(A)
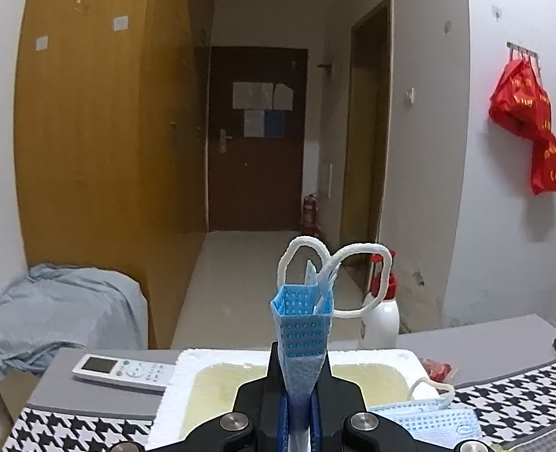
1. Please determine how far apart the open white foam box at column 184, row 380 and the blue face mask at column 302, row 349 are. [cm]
16.7cm
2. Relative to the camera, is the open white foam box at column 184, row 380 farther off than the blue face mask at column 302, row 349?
Yes
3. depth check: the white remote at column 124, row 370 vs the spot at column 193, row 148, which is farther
The spot at column 193, row 148
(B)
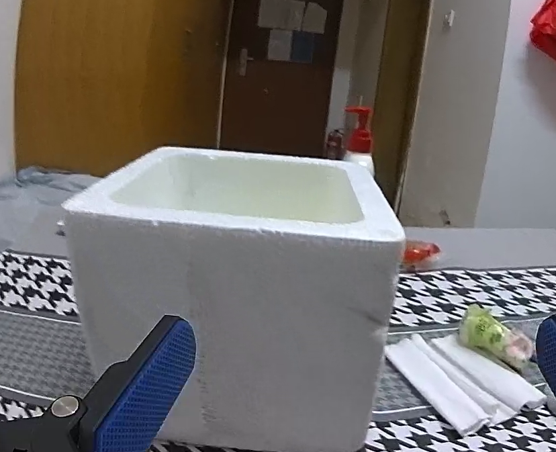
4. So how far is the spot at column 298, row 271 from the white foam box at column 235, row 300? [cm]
3.6cm
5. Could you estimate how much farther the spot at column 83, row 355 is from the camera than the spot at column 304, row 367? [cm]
10.9cm
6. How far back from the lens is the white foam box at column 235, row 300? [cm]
20.3cm
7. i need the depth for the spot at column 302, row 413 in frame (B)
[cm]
23.1cm
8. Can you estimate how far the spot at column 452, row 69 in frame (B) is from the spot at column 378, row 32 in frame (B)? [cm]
139.7cm
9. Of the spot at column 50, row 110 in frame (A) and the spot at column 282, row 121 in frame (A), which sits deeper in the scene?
The spot at column 282, row 121 in frame (A)
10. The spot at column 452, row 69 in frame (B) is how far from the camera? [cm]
166.9cm
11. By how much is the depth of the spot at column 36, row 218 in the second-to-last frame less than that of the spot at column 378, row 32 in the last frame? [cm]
158.7cm
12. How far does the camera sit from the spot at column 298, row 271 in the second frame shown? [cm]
19.5cm
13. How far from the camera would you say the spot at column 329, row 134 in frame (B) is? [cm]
392.8cm
